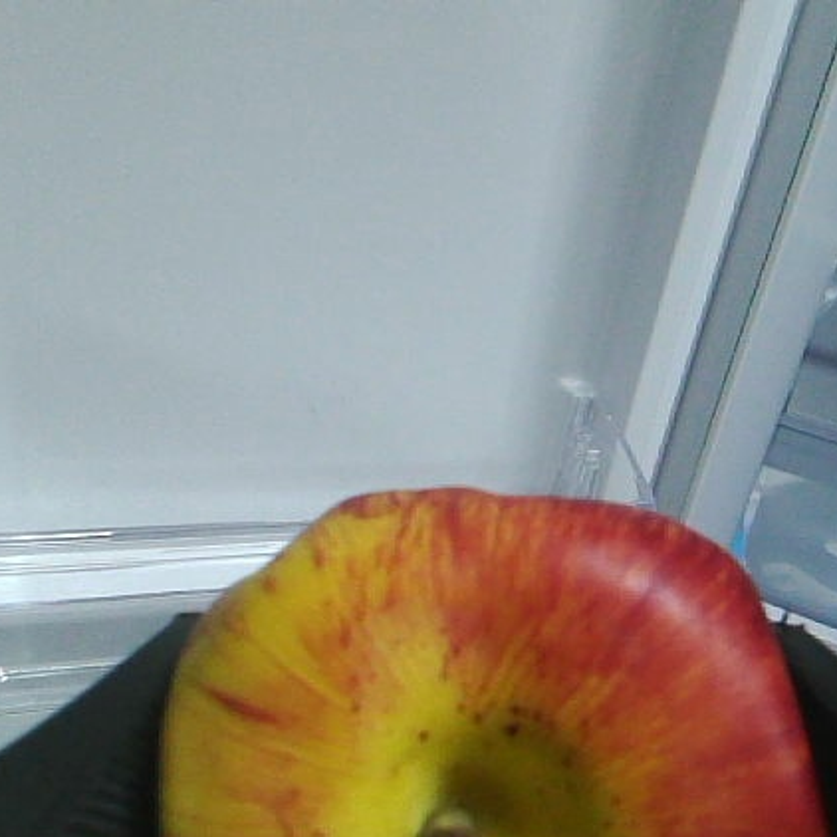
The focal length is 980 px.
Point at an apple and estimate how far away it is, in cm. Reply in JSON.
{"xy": [482, 722], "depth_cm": 9.0}
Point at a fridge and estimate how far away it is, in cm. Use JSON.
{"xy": [768, 272], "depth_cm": 40.3}
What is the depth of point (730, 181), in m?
0.37
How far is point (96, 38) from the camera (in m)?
0.32
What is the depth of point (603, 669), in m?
0.09
